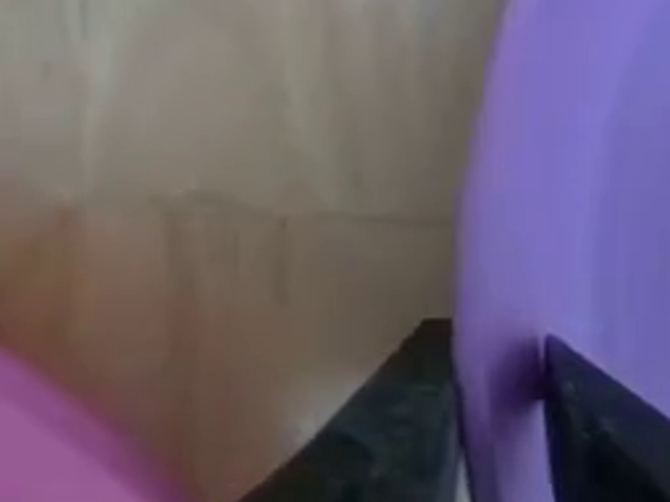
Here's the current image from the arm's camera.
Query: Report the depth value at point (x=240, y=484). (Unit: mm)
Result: Close to 113 mm.
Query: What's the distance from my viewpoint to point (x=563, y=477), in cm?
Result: I'd estimate 9.1 cm.
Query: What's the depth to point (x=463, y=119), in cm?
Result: 10.4 cm.
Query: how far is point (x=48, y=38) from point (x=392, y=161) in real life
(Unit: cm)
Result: approx 4.2 cm
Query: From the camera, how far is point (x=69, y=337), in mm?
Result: Roughly 106 mm.
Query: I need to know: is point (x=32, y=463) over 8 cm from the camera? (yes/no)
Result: yes
